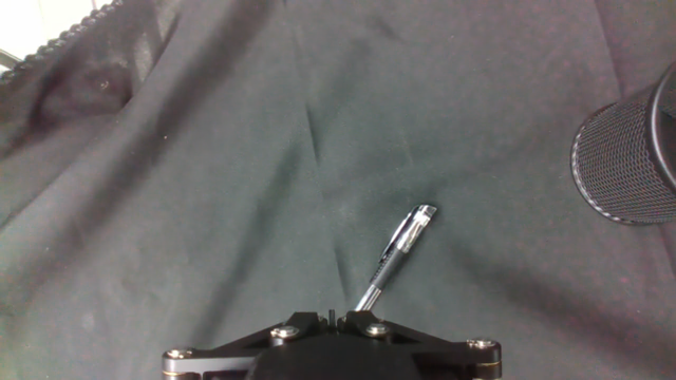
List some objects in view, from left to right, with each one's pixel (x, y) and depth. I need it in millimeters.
silver and black pen: [404, 238]; 316 mm
black mesh pen holder: [623, 162]; 262 mm

